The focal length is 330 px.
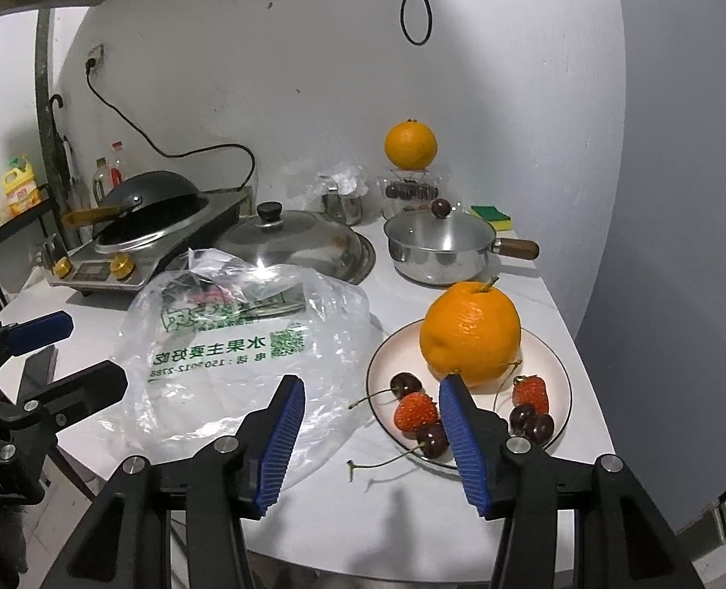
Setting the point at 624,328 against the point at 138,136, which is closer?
the point at 624,328

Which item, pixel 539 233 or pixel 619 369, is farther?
pixel 539 233

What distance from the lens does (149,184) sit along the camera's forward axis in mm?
581

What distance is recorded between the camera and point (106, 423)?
0.827ft

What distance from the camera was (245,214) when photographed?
2.561 ft

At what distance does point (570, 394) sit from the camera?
235mm

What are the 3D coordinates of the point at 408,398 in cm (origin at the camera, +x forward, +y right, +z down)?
(24.7, 3.5, 8.2)

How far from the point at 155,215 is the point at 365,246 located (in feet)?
1.42

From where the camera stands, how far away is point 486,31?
0.49 m

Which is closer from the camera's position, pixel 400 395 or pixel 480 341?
pixel 480 341

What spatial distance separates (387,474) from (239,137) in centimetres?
77.9

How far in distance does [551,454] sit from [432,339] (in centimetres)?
14.9

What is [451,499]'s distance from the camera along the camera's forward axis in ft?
0.68

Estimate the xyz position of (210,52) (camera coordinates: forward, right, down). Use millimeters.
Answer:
(588, -381, -596)

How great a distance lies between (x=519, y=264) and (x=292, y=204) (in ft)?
1.77

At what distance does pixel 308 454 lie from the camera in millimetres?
240

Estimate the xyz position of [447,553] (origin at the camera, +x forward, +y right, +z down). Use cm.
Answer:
(16.9, 5.7, 17.8)

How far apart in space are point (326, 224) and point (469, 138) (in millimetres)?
377

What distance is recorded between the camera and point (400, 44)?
1.768ft

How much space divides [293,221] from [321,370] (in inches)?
11.94

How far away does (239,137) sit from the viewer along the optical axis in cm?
70.7

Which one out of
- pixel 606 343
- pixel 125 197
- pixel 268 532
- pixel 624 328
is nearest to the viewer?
pixel 268 532

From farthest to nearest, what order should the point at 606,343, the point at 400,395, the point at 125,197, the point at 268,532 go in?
the point at 125,197 → the point at 606,343 → the point at 400,395 → the point at 268,532
